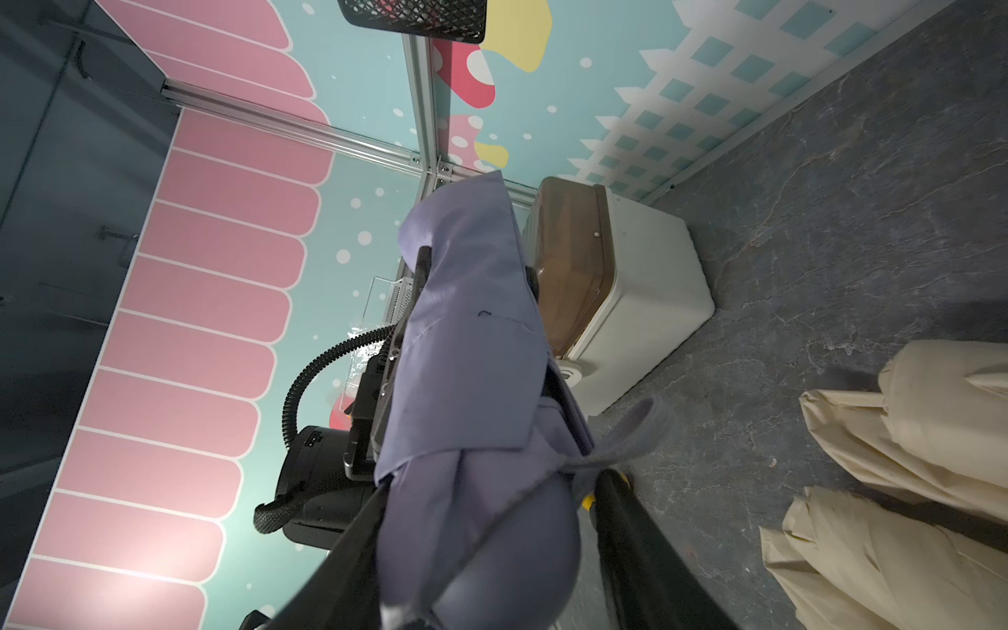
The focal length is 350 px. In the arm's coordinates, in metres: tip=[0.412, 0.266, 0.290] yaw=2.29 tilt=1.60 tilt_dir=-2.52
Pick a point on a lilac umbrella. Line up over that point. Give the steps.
Lilac umbrella: at (468, 511)
Where the gripper would land: right of the image
Error right in the image ~ 0.012 m, ignoring height (the point only appears left of the landing spot because of the viewpoint)
Error up in the image ~ -0.015 m
Image right, in the arm's axes = (cos(yaw), sin(yaw)) = (cos(2.29), sin(2.29)) = (-0.659, 0.752)
Image up, in the arm's axes = (-sin(yaw), cos(yaw)) = (-0.752, -0.659)
Move = error right * image right + error up * image up = 0.012 * (-0.659, 0.752) + (-0.015) * (-0.752, -0.659) = (0.003, 0.019) m
Target = tip + move = (0.412, 0.266) + (0.003, 0.019) = (0.415, 0.285) m
Distance to move = sqrt(0.003**2 + 0.019**2) = 0.019 m
Lined up before moving (within 0.02 m)? 0.019 < 0.02, so yes
